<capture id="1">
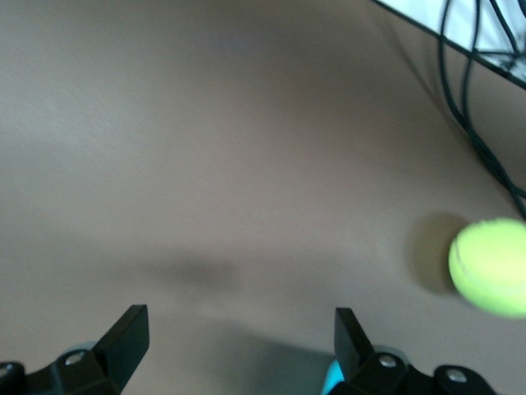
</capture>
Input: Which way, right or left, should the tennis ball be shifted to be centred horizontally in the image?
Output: left
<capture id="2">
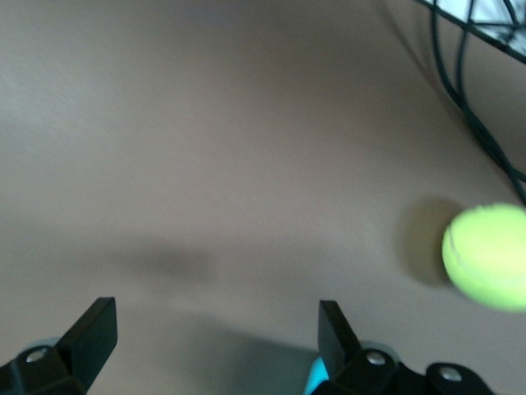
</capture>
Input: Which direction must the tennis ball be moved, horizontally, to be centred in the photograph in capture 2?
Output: left
